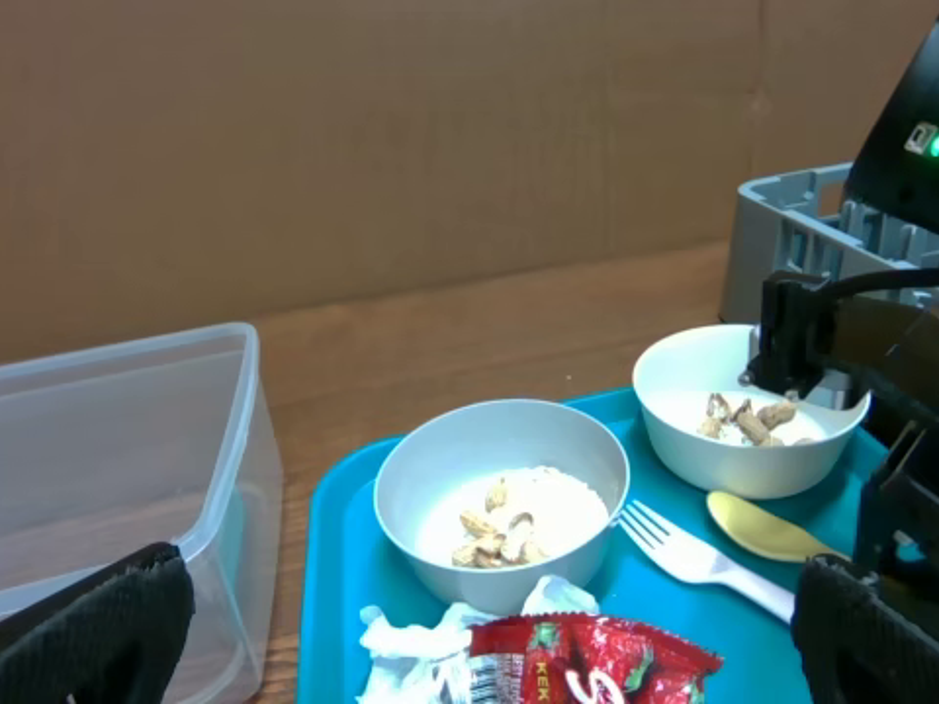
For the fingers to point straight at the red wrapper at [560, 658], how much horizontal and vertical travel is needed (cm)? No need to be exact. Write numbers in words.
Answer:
Right two centimetres, down ten centimetres.
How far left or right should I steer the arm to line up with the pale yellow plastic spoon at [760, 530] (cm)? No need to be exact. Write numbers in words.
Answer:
Right thirteen centimetres.
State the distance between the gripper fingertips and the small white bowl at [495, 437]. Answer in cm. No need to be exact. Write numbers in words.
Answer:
Twenty-six centimetres.
